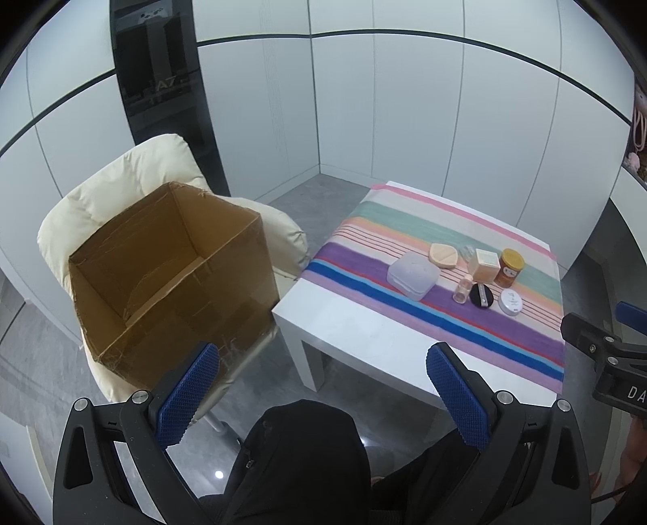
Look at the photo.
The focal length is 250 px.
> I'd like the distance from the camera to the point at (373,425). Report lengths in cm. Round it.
66 centimeters.
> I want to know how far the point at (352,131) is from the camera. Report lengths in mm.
1366 millimeters.
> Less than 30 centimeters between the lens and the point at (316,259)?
Nope.
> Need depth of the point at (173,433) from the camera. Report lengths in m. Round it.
0.06 meters.
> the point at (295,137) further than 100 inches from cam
Nope.
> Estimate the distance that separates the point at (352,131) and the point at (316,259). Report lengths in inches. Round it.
49 inches.
